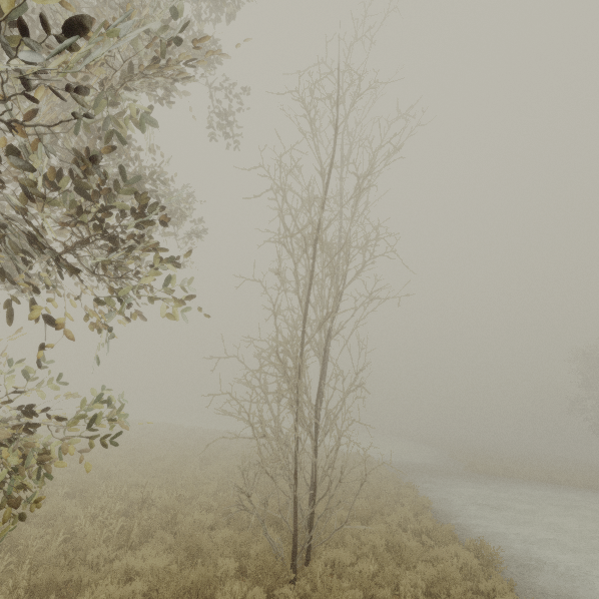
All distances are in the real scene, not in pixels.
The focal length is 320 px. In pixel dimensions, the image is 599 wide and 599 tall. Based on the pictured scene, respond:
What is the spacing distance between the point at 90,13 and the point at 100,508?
485 inches

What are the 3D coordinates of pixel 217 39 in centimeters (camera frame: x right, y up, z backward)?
(-199, 626, -768)

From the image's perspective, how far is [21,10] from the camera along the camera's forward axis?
6.94ft

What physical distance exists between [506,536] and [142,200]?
15424mm

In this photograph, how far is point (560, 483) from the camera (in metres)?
23.5

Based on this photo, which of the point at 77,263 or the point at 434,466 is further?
the point at 434,466

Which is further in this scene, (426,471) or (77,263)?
(426,471)

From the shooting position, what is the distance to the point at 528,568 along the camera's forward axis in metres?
9.06

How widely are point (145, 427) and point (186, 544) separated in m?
26.2

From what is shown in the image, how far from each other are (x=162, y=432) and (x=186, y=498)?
18.4 m

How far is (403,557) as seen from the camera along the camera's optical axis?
761 cm

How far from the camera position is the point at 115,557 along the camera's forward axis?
6733mm

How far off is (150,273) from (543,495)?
25590mm

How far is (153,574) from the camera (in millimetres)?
5991

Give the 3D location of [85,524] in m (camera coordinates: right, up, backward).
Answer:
(-4.92, -5.16, -7.24)

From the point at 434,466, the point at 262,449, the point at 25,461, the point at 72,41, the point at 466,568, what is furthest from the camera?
the point at 434,466

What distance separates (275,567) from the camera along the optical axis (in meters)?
6.56

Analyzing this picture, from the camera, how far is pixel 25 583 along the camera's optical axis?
5.00m

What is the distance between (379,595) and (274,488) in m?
2.79

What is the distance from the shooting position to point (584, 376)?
111 ft

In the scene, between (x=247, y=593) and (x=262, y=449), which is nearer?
(x=247, y=593)

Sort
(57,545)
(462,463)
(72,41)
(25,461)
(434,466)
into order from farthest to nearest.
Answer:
(462,463)
(434,466)
(57,545)
(25,461)
(72,41)
